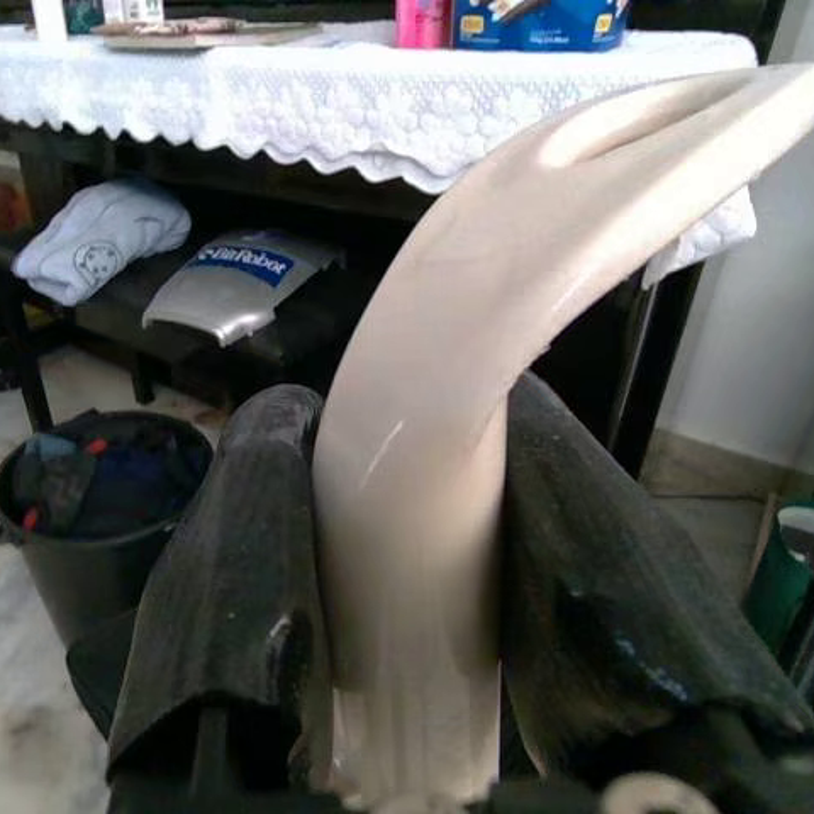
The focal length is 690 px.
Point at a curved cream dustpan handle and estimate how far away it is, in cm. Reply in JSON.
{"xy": [568, 207], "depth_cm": 6.0}
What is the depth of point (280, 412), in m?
0.078
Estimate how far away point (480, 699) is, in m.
0.073
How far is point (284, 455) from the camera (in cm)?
7.3
